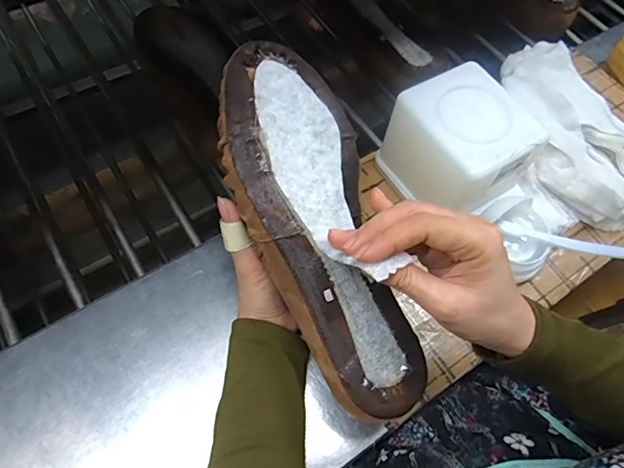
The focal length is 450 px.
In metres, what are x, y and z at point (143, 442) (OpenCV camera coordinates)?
(-0.135, 0.167, 0.359)

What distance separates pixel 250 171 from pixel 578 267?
348 millimetres

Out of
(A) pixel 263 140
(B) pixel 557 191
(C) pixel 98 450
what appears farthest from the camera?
(B) pixel 557 191

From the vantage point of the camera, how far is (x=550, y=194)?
460 mm

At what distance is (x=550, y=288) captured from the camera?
437 mm

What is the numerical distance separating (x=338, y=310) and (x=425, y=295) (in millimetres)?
63

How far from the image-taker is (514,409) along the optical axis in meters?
0.448

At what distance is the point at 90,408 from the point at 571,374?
1.188ft

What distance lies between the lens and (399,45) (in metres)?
0.565

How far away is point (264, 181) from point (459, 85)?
22.2cm

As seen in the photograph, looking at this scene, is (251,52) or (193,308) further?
(193,308)

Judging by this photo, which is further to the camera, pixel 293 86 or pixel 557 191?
pixel 557 191

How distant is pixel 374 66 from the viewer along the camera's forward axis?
0.585m

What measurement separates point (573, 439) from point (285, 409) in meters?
0.275

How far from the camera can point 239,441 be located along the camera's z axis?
0.313 metres

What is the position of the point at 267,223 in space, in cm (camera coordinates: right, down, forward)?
(-2.9, -0.7, 29.2)

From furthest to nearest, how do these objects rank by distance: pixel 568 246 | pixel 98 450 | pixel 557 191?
pixel 557 191 → pixel 568 246 → pixel 98 450

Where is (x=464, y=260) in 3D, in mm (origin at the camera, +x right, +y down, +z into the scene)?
(89, 15, 260)

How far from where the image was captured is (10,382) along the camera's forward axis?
374 millimetres

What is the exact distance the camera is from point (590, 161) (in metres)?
0.468

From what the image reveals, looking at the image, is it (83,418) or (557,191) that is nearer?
(83,418)

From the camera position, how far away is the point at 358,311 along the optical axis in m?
0.302

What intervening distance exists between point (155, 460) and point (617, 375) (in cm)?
34.0
